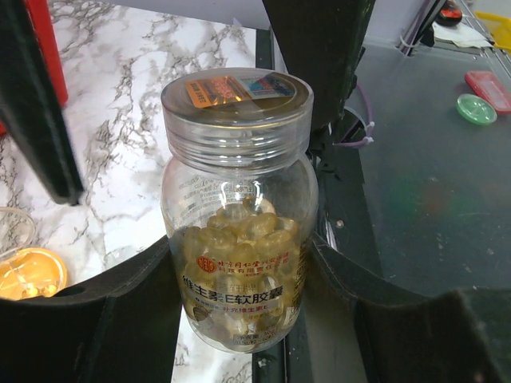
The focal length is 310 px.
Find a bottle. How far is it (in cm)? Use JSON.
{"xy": [240, 187], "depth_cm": 7.8}
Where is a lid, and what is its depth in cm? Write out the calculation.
Position in the image: (471, 105)
Edge pixels: (458, 98), (493, 121)
Apparent size = sqrt((493 - 458)**2 + (121 - 98)**2) = 42 px
True size ~ 7.7 cm
Depth = focal length * true size / apparent size = 310 * 7.7 / 42 = 56.8 cm
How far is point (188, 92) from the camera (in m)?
0.08
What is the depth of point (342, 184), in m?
0.44
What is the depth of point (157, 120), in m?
0.45
